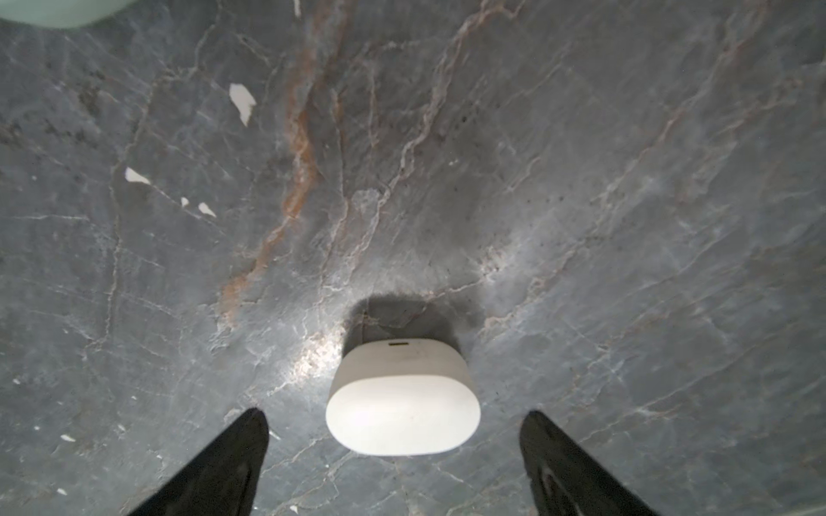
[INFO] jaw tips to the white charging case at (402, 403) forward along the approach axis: 10 millimeters
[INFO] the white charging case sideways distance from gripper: right 4 millimeters
